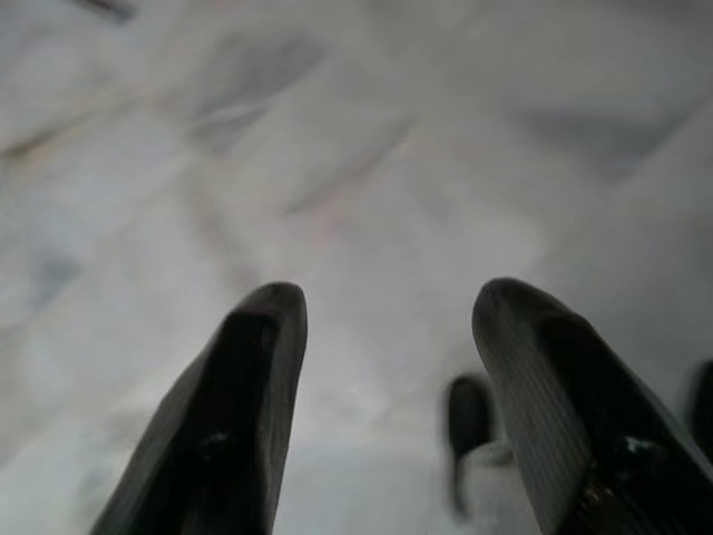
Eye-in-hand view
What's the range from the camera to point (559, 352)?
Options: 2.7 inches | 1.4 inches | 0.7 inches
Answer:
2.7 inches
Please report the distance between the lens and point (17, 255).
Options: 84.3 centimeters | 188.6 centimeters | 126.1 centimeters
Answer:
84.3 centimeters
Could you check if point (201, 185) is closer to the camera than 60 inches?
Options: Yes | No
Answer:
Yes
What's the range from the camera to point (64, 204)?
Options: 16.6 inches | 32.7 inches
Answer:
32.7 inches
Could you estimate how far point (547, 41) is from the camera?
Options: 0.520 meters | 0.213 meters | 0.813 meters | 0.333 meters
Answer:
0.813 meters
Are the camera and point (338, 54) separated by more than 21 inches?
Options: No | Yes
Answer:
Yes
